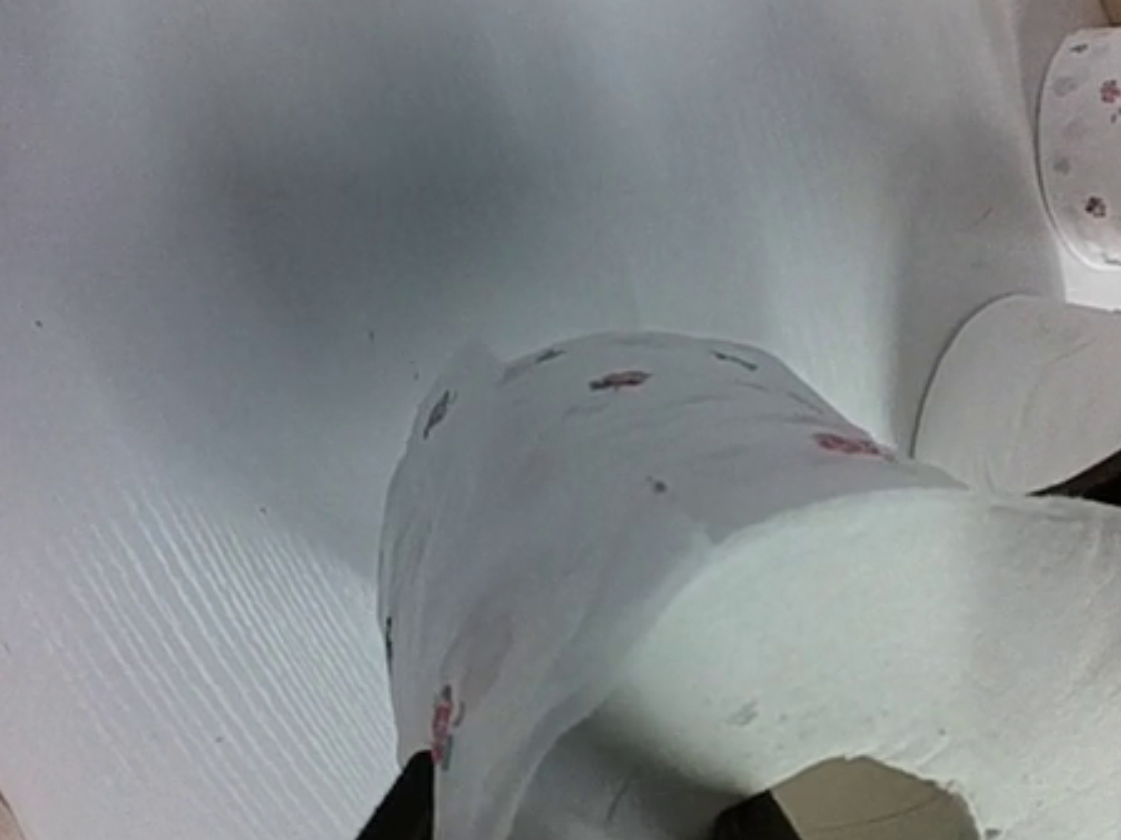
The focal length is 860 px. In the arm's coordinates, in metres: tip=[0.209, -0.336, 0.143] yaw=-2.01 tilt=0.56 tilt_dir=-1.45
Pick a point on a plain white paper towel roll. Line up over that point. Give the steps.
Plain white paper towel roll: at (1047, 387)
Spot straight below the gripper: (578, 790)
Gap right in the image ≈ 0.209 m
Gap up in the image ≈ 0.015 m
Image right, in the arm's axes = (cos(yaw), sin(yaw)) = (cos(-2.01), sin(-2.01)) = (-0.425, -0.905)
Image up, in the arm's axes = (-sin(yaw), cos(yaw)) = (0.905, -0.425)
Move = gap right × image right + gap up × image up = 0.209 × (-0.425, -0.905) + 0.015 × (0.905, -0.425) = (-0.075, -0.196) m
Goal = tip + move = (0.209, -0.336) + (-0.075, -0.196) = (0.134, -0.532) m
Distance to move = √((-0.075)² + (-0.196)²) = 0.210 m
Already lined up (within 0.02 m)? 0.210 ≥ 0.02, so no
